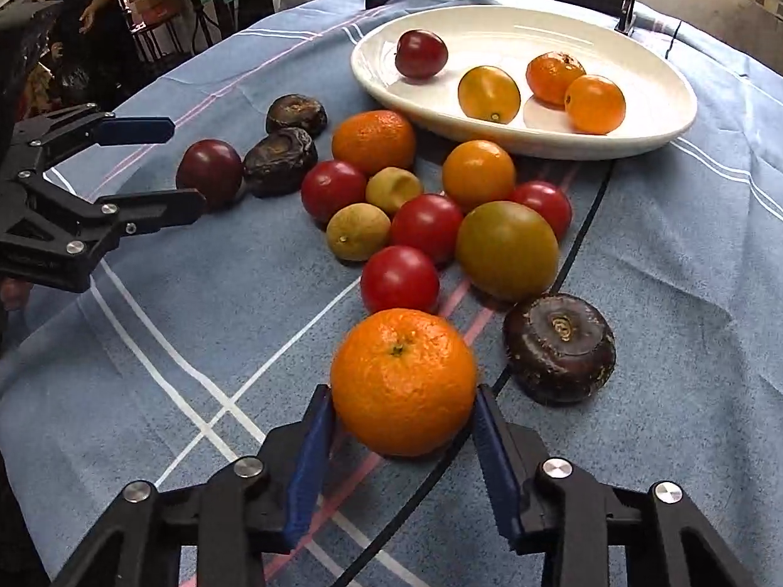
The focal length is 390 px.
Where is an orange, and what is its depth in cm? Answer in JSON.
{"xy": [403, 382], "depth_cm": 10.0}
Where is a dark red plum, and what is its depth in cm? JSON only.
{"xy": [208, 172], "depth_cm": 18.3}
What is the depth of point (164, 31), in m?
2.096
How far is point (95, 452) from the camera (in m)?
0.116
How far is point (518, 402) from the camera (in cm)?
12.8
